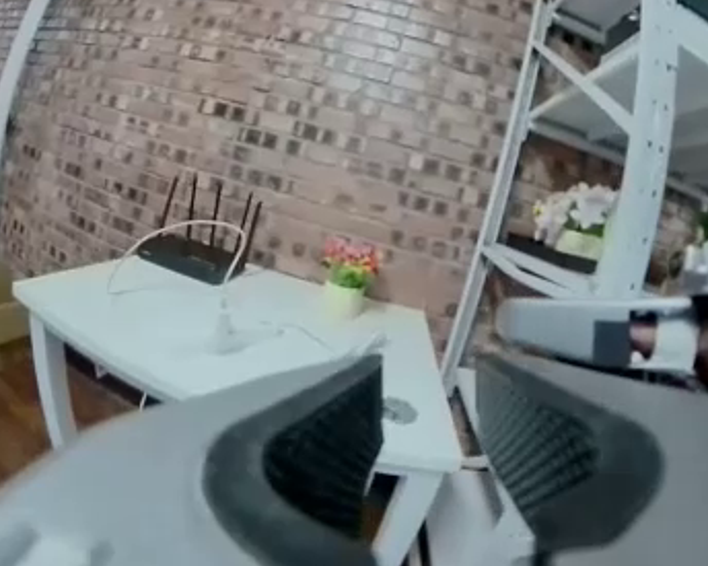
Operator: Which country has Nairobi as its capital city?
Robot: Kenya
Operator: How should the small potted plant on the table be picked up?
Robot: Gently, by its pot
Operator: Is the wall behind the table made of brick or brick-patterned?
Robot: Yes, the wall has a brick pattern.
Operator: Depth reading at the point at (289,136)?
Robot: 87.2 centimeters
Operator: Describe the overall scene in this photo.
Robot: A white table stands against a brick wall, holding a black device with several antennas, a white cable and a small pot of colourful flowers. To the right is a light metal shelving unit with more flowers on it. The dark, ridged fingers of a gripper reach in from the bottom of the view.
